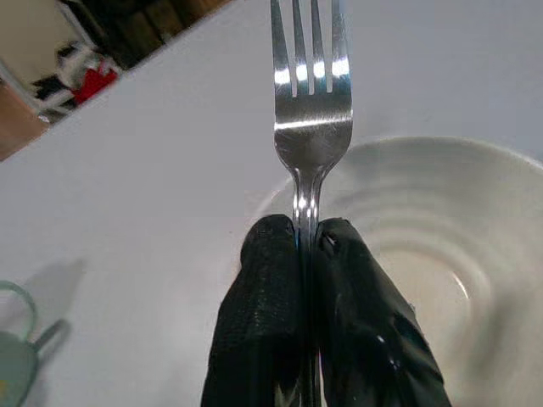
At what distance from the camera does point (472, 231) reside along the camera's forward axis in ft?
0.575

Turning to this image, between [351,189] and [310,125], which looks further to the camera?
[351,189]

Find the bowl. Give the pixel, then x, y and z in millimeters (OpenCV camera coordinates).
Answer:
(424,254), at (83, 29, 191)

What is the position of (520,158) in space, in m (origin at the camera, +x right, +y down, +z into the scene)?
(0.108, -0.019, 0.150)

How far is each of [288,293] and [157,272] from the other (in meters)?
0.245

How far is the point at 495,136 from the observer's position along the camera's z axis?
0.245 meters

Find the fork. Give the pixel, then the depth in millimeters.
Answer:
(310, 109), 116 millimeters

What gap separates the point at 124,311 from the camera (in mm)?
275

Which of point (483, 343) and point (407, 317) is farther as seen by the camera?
point (483, 343)

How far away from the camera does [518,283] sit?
160 millimetres

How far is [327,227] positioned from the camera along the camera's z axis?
0.286 feet

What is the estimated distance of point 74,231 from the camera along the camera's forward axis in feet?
1.189

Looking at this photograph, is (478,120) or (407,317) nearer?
(407,317)

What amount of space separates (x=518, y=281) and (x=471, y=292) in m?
0.022

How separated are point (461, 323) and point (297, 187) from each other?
123 millimetres

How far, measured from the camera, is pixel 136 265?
0.980 ft

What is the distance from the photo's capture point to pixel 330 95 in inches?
4.57

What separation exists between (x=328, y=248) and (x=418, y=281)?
0.420 ft

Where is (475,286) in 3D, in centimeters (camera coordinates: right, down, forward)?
(10.2, 4.2, 17.4)
